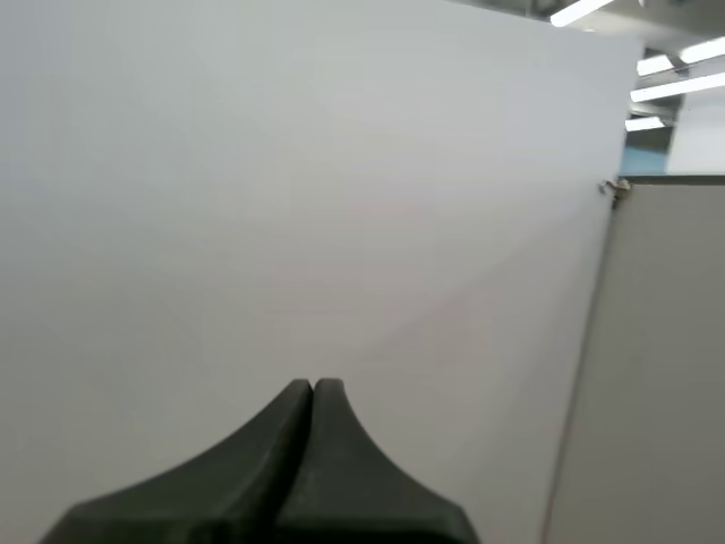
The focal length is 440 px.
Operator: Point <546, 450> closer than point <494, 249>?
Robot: No.
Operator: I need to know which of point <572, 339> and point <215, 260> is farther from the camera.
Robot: Point <572, 339>.
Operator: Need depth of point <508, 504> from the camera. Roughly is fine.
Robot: 58cm.
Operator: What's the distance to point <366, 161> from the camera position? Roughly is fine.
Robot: 44cm.
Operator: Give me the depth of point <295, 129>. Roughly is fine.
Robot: 42cm.
